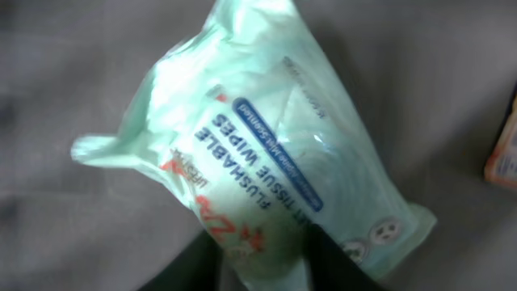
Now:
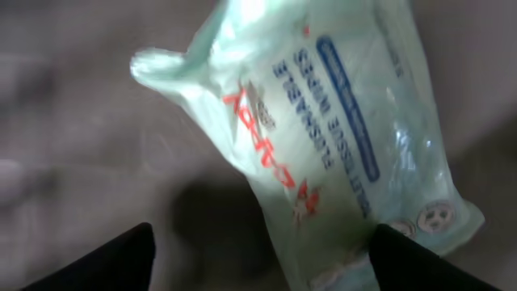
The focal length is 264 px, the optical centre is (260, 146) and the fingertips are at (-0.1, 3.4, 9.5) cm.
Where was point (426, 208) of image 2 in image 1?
[375, 225]
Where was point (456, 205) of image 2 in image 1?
[402, 218]
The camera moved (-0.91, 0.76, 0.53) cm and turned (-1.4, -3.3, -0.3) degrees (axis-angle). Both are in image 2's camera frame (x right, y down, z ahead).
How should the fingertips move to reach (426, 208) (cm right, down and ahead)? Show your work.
In image 1: (375, 225)
Lens distortion: small
With the camera's turn undone = (375, 225) rotated by (1.4, 3.3, 0.3) degrees = (392, 221)
Disparity in x = 392 - 426 = -34 px
Pixels from centre = 392 - 260 = 132 px
Depth = (focal length × move right - pixels from centre × move ahead) / disparity = (264 × (-0.91) - 132 × 0.53) / (-34) = (-240.24 - 69.96) / (-34) = -310.2 / (-34) = 9.1 cm
Right of the camera = (x - centre x) × depth / focal length = (426 - 260) × 9.1 / 264 = 5.7 cm
Down from the camera = (y - centre y) × depth / focal length = (208 - 146) × 9.1 / 264 = 2.1 cm
Offset = (right, down, depth) - fingertips = (5.7, 2.1, 9.1) - (-0.1, 3.4, 9.5) = (5.8, -1.3, -0.4) cm
Is that point where the fingertips would close? no
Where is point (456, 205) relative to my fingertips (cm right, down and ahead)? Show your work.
In image 1: (402, 218)
Lens distortion: small
With the camera's turn undone = (402, 218) rotated by (1.4, 3.3, 0.3) degrees = (421, 214)
Disparity in x = 421 - 456 = -35 px
Pixels from centre = 421 - 260 = 161 px
Depth = (focal length × move right - pixels from centre × move ahead) / disparity = (264 × (-0.91) - 161 × 0.53) / (-35) = (-240.24 - 85.33) / (-35) = -325.57 / (-35) = 9.3 cm
Right of the camera = (x - centre x) × depth / focal length = (456 - 260) × 9.3 / 264 = 6.9 cm
Down from the camera = (y - centre y) × depth / focal length = (205 - 146) × 9.3 / 264 = 2.1 cm
Offset = (right, down, depth) - fingertips = (6.9, 2.1, 9.3) - (-0.1, 3.4, 9.5) = (7.0, -1.3, -0.2) cm
Is that point where the fingertips would close? no
